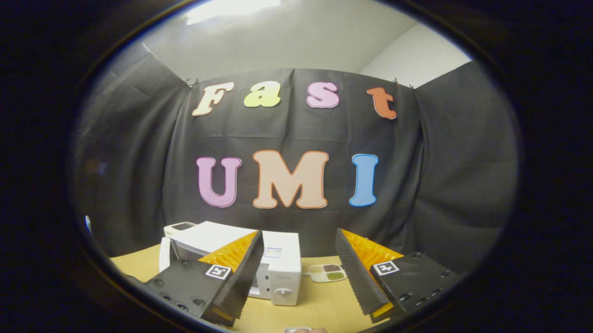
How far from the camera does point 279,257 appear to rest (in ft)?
1.129

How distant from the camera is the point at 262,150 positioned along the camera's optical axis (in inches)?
28.50

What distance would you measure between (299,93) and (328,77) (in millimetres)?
259

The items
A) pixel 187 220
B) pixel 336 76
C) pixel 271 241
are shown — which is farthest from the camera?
pixel 336 76

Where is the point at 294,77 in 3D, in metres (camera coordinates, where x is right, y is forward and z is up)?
(-0.016, 0.757, 0.658)

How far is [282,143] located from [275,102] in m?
0.279

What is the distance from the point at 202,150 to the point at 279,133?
45.4 cm

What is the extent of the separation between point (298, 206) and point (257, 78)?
0.921m

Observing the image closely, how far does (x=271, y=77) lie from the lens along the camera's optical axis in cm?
76.1

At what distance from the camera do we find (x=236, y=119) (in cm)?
73.3

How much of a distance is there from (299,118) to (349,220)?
678 mm

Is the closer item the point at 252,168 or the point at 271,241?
the point at 271,241

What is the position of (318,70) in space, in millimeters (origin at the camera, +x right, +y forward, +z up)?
(141, 764, 755)

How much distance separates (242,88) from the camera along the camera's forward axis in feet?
2.446

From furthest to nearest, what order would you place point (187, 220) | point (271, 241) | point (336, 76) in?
point (336, 76)
point (187, 220)
point (271, 241)

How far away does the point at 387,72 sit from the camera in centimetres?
88.3

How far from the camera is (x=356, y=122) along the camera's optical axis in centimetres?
73.0

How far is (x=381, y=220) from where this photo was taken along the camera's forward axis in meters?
0.714

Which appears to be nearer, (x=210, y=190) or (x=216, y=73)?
(x=210, y=190)

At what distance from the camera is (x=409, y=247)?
0.639m

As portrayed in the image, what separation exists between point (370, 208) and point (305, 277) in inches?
20.98

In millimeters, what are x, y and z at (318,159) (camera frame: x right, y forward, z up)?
(103, 725, 58)

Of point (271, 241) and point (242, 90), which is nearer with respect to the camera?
point (271, 241)
